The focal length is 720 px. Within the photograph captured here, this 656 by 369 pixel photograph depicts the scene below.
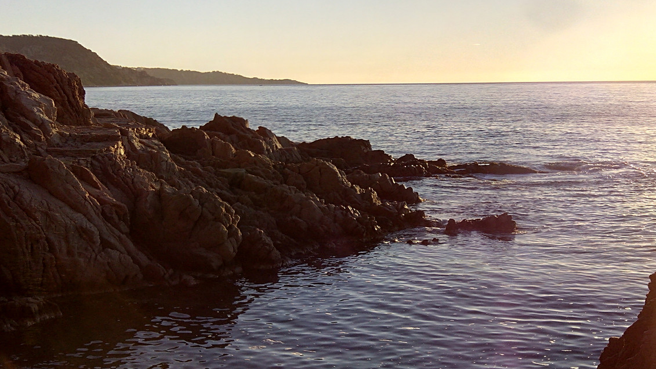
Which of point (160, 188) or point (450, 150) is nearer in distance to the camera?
point (160, 188)

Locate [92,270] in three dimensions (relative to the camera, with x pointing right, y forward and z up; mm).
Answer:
(-5700, 18196, -2114)

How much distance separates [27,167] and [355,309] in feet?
29.9

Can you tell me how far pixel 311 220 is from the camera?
935 inches

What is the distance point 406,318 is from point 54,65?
18.3m

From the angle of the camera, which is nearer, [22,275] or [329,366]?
[329,366]

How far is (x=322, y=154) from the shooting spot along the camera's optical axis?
139 ft

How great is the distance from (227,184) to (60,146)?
535 cm

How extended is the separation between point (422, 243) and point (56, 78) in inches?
552

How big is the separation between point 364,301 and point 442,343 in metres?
3.54

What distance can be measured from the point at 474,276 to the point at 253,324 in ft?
21.3

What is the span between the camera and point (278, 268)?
20908 mm

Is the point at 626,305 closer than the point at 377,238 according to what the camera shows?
Yes

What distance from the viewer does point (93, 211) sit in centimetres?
1901

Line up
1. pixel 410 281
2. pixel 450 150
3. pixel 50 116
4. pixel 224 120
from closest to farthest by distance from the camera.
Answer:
pixel 410 281 → pixel 50 116 → pixel 224 120 → pixel 450 150

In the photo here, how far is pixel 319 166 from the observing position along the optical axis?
1089 inches

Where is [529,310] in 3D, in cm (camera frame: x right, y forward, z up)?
(454, 1587, -284)

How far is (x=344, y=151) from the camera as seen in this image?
43339 millimetres

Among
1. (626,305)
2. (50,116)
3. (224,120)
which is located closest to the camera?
(626,305)

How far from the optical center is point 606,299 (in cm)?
1640

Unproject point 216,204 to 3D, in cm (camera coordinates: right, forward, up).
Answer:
(-315, 2093, -58)

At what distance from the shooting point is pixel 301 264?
21.4 metres

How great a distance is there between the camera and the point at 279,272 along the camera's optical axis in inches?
809
